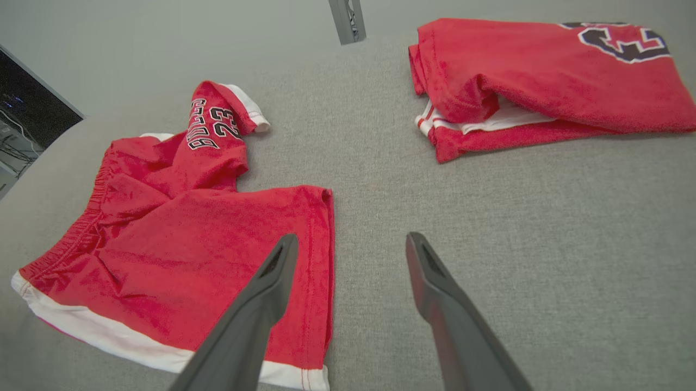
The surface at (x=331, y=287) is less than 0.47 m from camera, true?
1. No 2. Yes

2.

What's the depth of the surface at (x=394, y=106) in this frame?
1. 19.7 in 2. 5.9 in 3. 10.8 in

3.

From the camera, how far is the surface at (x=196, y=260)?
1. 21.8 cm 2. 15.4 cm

1.

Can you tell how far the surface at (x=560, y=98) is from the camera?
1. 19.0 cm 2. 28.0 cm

1.

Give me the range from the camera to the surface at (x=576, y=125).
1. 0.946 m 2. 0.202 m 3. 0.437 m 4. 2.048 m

2.

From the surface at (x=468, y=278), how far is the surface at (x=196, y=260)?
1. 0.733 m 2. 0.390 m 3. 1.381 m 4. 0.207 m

4.

